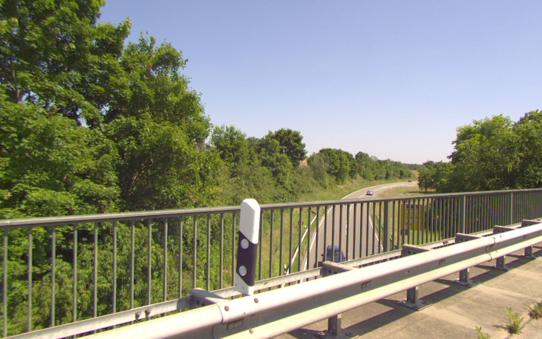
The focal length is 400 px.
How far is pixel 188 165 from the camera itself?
16523 millimetres

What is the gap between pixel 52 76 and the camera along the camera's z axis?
12732 millimetres

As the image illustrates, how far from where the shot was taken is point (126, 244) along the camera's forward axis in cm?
1360

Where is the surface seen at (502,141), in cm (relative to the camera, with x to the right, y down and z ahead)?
(1686, -194, 3002)

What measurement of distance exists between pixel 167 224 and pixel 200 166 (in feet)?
11.8

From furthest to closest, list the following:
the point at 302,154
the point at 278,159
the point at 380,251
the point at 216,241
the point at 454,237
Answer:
1. the point at 302,154
2. the point at 278,159
3. the point at 380,251
4. the point at 216,241
5. the point at 454,237

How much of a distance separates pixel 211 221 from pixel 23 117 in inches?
486

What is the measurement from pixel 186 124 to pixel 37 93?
5989 millimetres

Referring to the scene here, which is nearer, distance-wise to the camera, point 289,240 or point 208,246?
point 208,246

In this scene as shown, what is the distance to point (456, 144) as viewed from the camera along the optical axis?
33.9 meters

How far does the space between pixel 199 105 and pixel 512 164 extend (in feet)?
62.8

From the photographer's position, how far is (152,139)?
14.5 m

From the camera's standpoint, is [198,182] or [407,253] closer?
[198,182]

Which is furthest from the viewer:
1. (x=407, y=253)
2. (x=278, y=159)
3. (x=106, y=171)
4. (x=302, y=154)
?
(x=302, y=154)

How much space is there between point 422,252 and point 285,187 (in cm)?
2387

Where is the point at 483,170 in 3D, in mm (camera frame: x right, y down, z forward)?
(16849, 81, 32603)

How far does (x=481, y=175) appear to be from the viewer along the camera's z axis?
1117 inches

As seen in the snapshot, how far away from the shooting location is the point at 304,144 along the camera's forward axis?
73.0 m

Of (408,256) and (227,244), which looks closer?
(227,244)

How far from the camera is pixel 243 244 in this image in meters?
32.5

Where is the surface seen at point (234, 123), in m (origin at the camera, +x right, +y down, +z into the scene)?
(-3.67, -4.45, 40.42)

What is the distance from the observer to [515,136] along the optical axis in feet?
85.2

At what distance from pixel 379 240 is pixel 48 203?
43793mm
